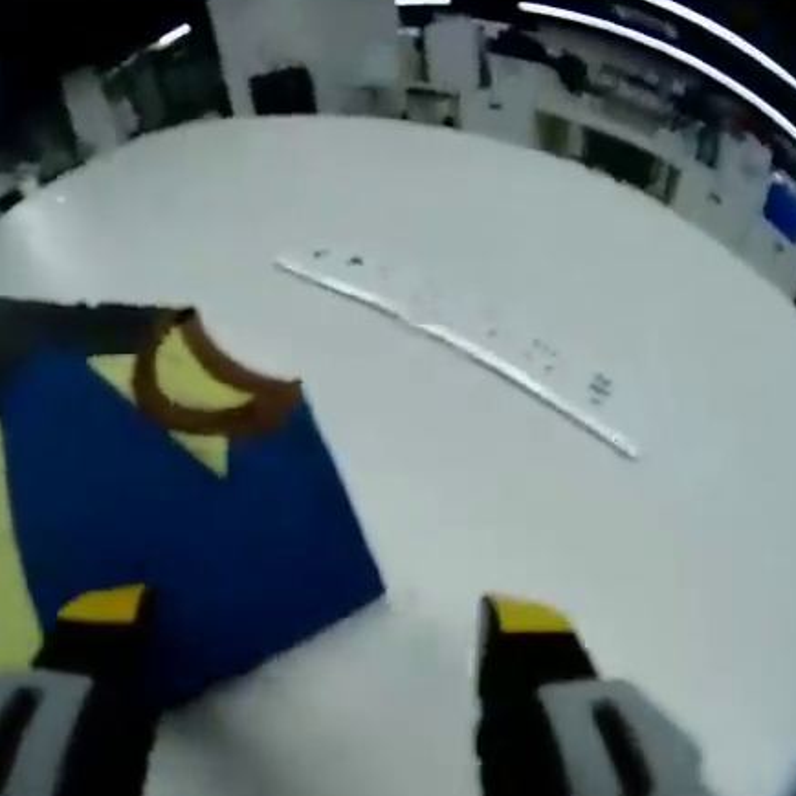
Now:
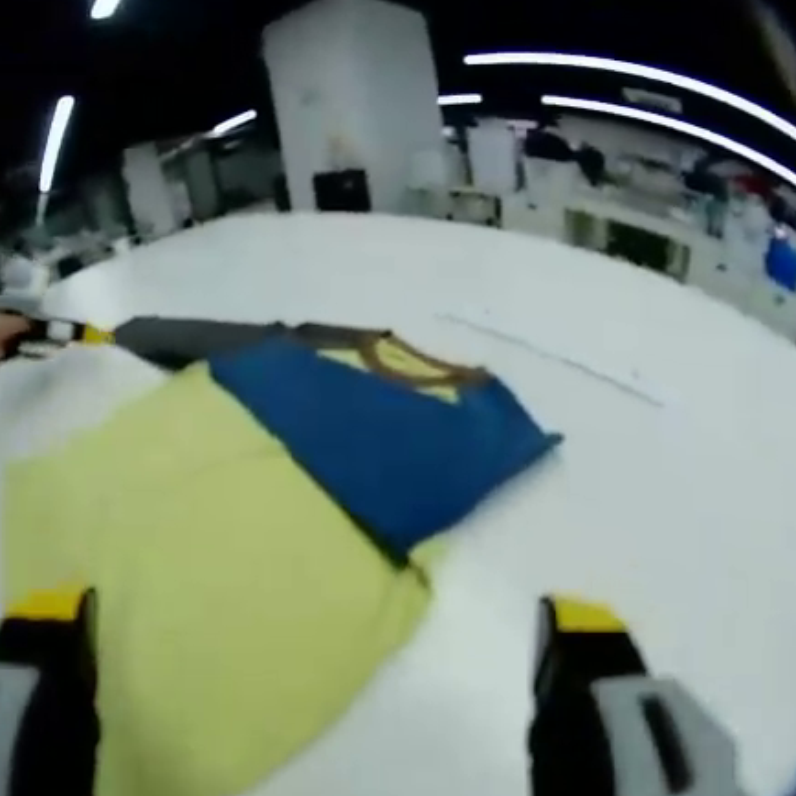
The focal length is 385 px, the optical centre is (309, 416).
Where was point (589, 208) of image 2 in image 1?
[564, 112]
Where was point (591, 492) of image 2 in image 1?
[412, 693]
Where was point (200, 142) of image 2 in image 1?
[145, 55]
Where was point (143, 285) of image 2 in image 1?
[19, 245]
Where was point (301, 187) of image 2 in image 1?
[240, 93]
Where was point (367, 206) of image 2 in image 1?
[311, 106]
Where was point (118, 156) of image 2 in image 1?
[56, 85]
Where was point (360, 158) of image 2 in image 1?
[302, 57]
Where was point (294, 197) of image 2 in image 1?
[234, 102]
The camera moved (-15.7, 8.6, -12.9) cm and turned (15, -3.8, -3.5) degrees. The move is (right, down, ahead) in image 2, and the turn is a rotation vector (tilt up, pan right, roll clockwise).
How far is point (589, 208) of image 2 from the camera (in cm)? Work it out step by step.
In image 1: (564, 112)
Lens distortion: too large to triangulate
Depth by eye ~ 155.3 cm
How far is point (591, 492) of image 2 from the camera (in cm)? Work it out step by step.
In image 1: (412, 693)
Lens distortion: too large to triangulate
Depth by eye ~ 21.3 cm
